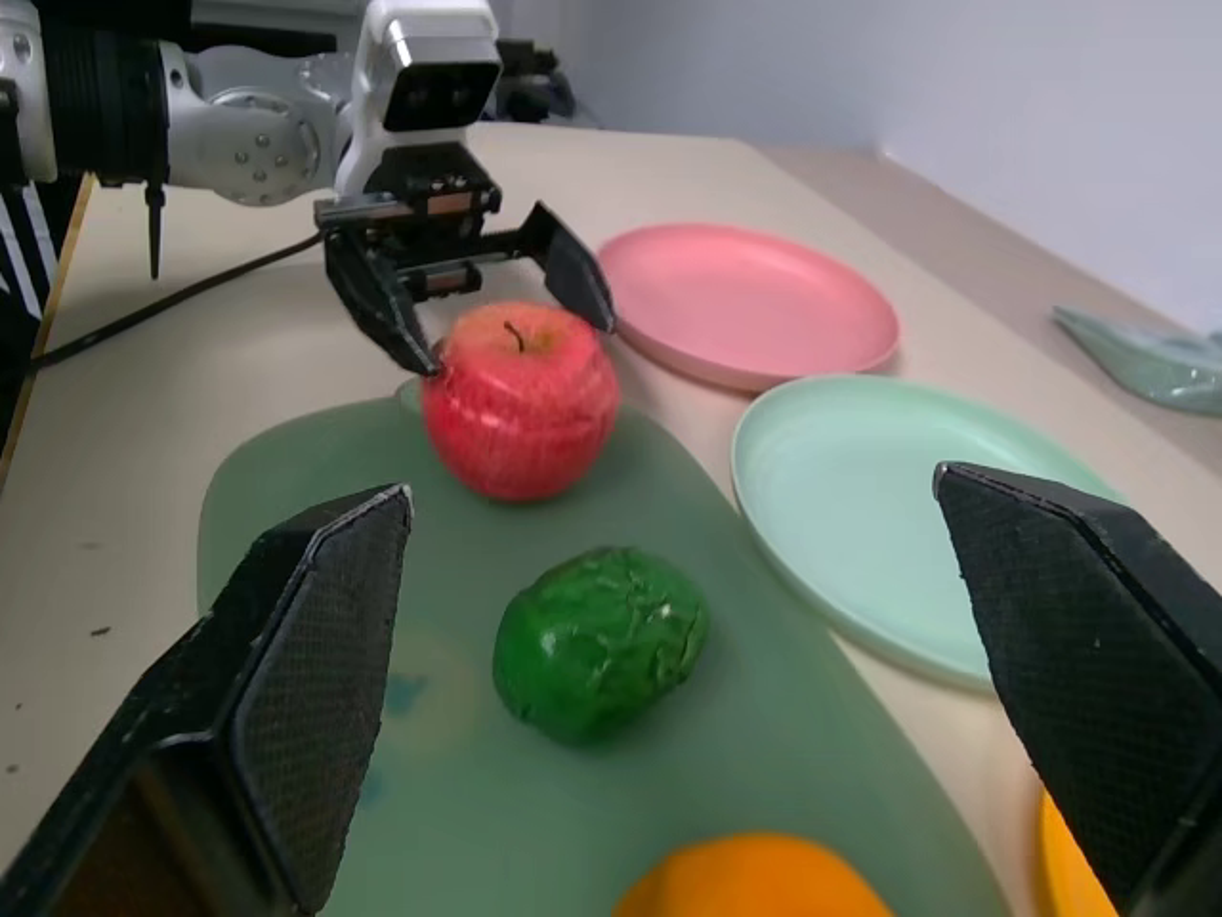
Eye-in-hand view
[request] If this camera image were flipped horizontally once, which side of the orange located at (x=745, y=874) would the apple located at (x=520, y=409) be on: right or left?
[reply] Right.
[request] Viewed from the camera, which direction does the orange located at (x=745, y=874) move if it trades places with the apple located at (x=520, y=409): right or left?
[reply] Left.
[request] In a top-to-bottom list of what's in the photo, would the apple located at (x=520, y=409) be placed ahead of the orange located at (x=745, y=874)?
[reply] Yes.
